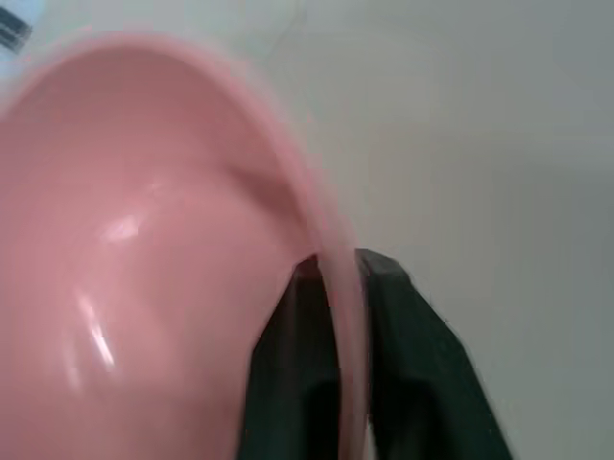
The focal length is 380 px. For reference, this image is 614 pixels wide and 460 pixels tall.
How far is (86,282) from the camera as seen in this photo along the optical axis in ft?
0.458

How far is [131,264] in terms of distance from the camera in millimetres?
138

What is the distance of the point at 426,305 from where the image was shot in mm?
68

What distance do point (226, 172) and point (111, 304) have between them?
6.9cm

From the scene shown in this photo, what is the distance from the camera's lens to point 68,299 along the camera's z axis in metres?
0.139

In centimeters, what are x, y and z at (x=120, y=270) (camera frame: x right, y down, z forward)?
(-6.9, 1.5, 13.8)

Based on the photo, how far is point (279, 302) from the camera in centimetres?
7.0

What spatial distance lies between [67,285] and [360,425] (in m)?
0.123

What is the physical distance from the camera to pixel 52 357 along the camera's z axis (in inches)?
5.34

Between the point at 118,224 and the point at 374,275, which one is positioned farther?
the point at 118,224

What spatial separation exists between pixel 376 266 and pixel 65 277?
122 millimetres

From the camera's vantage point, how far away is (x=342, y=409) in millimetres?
62

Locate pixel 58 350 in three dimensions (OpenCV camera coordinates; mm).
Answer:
(-91, 44, 136)

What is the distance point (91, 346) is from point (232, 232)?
72 millimetres

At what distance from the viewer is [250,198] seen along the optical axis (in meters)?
0.114

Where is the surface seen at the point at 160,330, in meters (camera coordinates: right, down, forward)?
(-0.051, 0.034, 0.130)

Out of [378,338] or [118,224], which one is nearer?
[378,338]

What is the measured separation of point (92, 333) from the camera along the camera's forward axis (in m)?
0.138

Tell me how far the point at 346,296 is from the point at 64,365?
0.391 feet

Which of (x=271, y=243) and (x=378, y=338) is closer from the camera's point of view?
(x=378, y=338)
